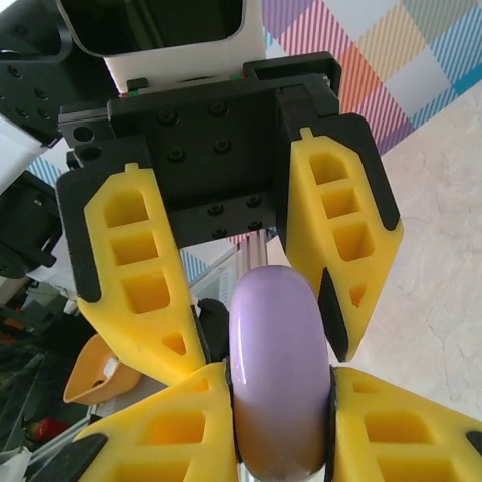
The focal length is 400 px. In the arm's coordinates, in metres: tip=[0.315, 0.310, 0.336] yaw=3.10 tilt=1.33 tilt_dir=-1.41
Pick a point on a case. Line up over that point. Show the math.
Case: pixel (275, 373)
Spot straight below the gripper: (284, 391)
Gap right in the picture ≈ 0.012 m (measured parallel to the ground, though from here the point appears left of the landing spot)
Gap up in the picture ≈ -0.005 m (measured parallel to the ground, though from here the point appears above the landing spot)
Picture right, in the arm's axes = (cos(yaw), sin(yaw)) = (cos(3.10), sin(3.10)) = (-0.999, 0.042)
Picture up, in the arm's axes = (-sin(yaw), cos(yaw)) = (-0.042, -0.999)
Move = gap right × picture right + gap up × picture up = 0.012 × (-0.999, 0.042) + (-0.005) × (-0.042, -0.999) = (-0.012, 0.005) m
Target = tip + move = (0.315, 0.310) + (-0.012, 0.005) = (0.303, 0.315) m
Distance to move = √((-0.012)² + 0.005²) = 0.013 m
Lined up before moving (within 0.02 m)? 0.013 < 0.02, so yes
